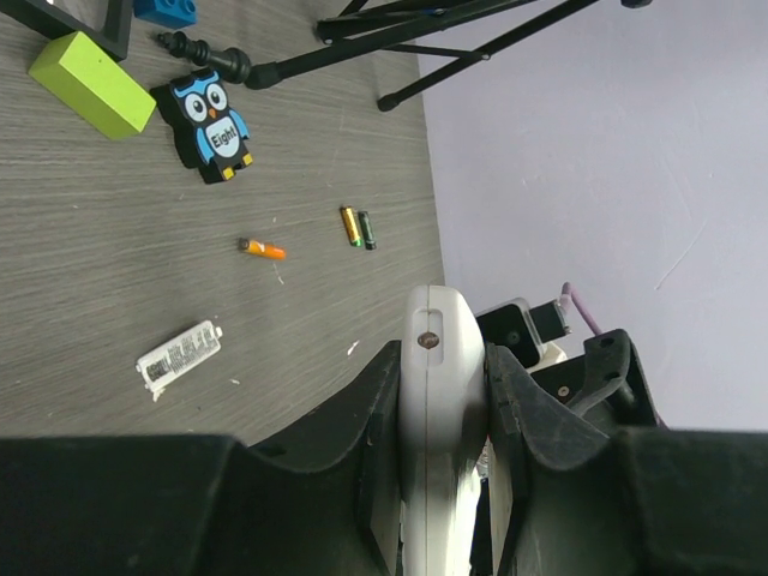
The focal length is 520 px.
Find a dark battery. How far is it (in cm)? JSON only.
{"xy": [361, 215], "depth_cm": 56.5}
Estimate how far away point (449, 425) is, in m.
0.109
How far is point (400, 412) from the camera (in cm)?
11.1
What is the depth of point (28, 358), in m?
0.256
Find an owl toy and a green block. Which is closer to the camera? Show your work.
Owl toy: at (210, 129), depth ≈ 35.2 cm
Green block: at (76, 71), depth ≈ 26.2 cm
Compare the depths: 26.2 < 35.2
Answer: green block
